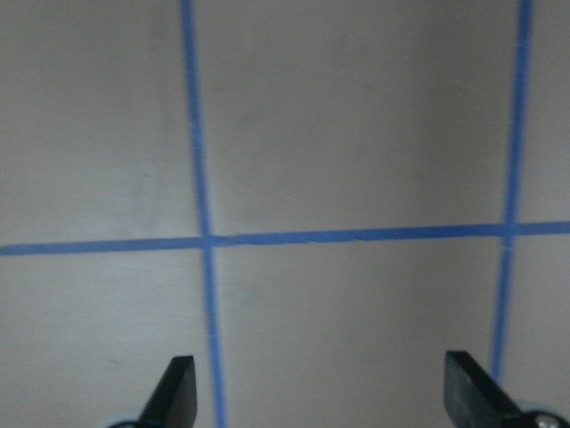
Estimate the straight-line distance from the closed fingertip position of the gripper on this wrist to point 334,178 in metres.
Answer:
0.184

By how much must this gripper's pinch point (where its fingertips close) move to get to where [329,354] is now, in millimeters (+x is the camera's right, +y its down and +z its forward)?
(23, 63, 195)

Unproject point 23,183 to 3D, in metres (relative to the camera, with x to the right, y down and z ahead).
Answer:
(-0.223, -0.023, 0.342)

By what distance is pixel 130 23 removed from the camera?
30.7 centimetres

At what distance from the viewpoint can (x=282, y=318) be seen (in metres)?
0.350

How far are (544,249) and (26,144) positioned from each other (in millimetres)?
422

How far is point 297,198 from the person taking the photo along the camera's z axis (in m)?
0.326

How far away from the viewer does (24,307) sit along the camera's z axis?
368 mm

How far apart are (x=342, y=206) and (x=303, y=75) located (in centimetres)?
10.4

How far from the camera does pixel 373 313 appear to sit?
34.3cm

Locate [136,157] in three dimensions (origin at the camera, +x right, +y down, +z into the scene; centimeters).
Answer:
(-12.3, -4.3, 33.0)

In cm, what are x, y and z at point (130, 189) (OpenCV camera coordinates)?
(-13.0, -1.8, 33.6)

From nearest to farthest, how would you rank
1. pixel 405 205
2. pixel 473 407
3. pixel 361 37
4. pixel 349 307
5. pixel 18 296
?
pixel 473 407, pixel 361 37, pixel 405 205, pixel 349 307, pixel 18 296

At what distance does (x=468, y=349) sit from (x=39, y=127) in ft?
1.298

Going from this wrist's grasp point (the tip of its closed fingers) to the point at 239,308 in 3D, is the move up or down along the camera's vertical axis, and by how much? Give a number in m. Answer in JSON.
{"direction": "down", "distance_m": 0.023}

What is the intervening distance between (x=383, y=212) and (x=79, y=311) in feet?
0.910

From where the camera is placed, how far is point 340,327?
0.348m

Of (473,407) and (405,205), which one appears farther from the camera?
(405,205)

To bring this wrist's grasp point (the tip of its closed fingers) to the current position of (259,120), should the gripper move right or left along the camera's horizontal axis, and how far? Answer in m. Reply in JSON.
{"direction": "left", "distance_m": 0.034}

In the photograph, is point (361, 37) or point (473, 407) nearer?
point (473, 407)

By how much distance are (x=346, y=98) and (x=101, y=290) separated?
26.1 centimetres

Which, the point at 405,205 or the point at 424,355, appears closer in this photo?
the point at 405,205

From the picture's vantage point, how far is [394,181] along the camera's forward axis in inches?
12.48

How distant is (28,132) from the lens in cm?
33.2

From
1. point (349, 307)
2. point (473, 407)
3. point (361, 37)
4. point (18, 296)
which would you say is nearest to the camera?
point (473, 407)

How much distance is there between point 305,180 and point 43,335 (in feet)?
0.914

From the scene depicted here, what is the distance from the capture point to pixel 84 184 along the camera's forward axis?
33.8 cm
